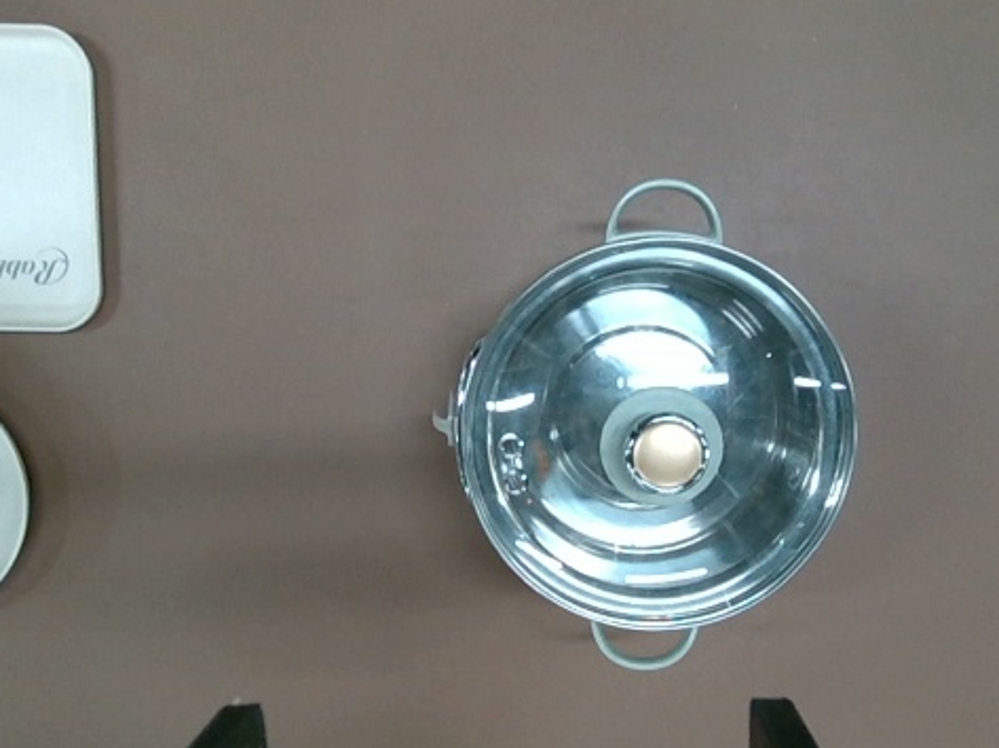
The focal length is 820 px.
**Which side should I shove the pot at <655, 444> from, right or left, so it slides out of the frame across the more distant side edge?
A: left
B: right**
B: right

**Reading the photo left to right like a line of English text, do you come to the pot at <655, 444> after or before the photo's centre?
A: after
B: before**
A: after

